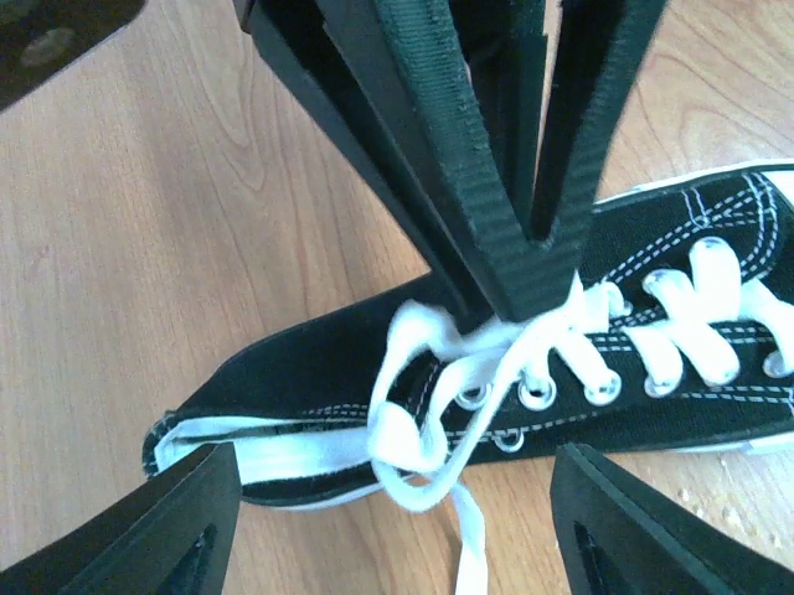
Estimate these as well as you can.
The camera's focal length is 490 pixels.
As seen in the picture, which way should the gripper move horizontally to make room between itself and the shoe?
Options: right | left
-> left
In reach or out of reach: with a 4 inches straight-line reach from the fingertips, is the metal eyelet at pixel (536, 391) within reach?
Options: No | Yes
-> Yes
If the gripper were moved 0.6 inches forward, would its fingertips pass beyond the shoe?
Options: Yes | No
-> No
